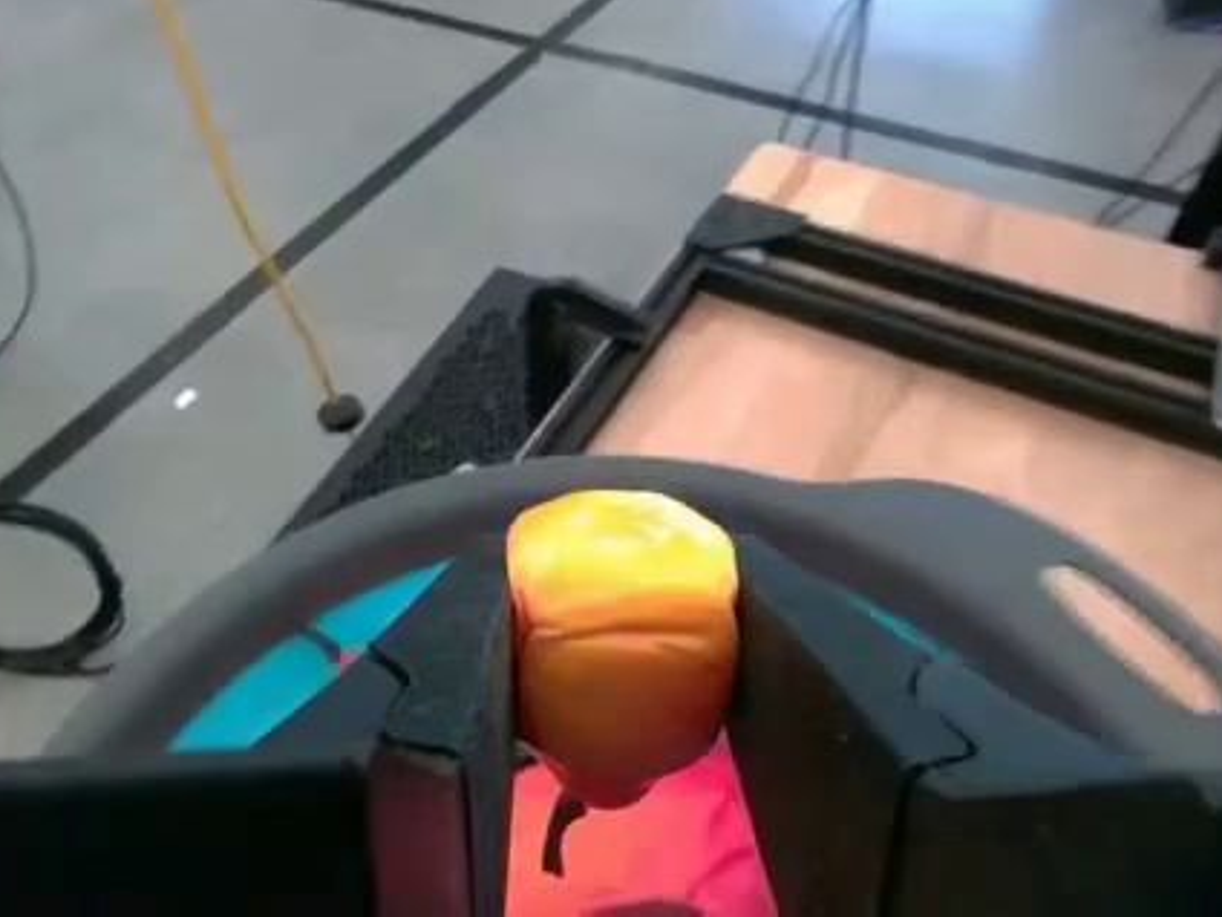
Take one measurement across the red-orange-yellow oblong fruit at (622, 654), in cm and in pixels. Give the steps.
Actual size ~ 3.2 cm
Edges: (622, 491), (622, 803)
Apparent size = 803 - 491 = 312 px
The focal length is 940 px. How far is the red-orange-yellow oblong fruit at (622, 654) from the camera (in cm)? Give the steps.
Distance = focal length * actual size / apparent size = 940 * 3.2 / 312 = 9.6 cm
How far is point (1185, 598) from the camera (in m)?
0.43
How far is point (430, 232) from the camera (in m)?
2.09
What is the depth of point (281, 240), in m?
2.09
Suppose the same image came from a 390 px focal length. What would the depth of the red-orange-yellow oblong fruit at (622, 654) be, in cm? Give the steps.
Distance = focal length * actual size / apparent size = 390 * 3.2 / 312 = 4.0 cm
